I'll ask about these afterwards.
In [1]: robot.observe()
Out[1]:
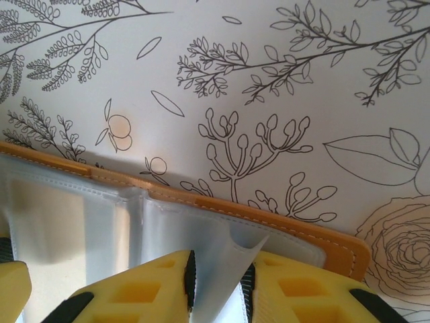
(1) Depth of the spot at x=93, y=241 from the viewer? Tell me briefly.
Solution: The spot at x=93, y=241 sits 0.109 metres from the camera.
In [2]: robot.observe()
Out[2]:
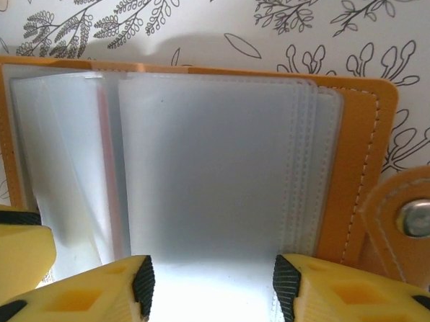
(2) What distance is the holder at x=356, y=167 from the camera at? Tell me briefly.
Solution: The holder at x=356, y=167 is at a depth of 0.078 metres.
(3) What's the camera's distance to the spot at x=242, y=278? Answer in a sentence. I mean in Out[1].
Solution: The photo places the spot at x=242, y=278 at a depth of 0.093 metres.
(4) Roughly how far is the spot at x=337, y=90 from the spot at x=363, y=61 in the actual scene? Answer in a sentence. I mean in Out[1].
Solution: The spot at x=337, y=90 and the spot at x=363, y=61 sit about 0.009 metres from each other.
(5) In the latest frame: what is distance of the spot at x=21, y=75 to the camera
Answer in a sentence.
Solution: The spot at x=21, y=75 appears at a camera distance of 0.116 metres.
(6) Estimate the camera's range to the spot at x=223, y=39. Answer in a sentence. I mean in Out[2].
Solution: The spot at x=223, y=39 appears at a camera distance of 0.089 metres.
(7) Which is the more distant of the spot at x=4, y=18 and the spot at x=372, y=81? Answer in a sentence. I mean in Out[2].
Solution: Between the spot at x=4, y=18 and the spot at x=372, y=81, the greater distance from the camera belongs to the spot at x=4, y=18.
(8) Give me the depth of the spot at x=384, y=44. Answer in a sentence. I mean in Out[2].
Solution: The camera is separated from the spot at x=384, y=44 by 0.073 metres.
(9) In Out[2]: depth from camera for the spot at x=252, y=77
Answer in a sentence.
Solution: As far as I can tell, the spot at x=252, y=77 is 0.079 metres from the camera.
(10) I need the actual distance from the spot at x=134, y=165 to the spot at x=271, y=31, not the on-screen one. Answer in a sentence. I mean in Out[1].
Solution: The distance separating the spot at x=134, y=165 and the spot at x=271, y=31 is roughly 0.065 metres.
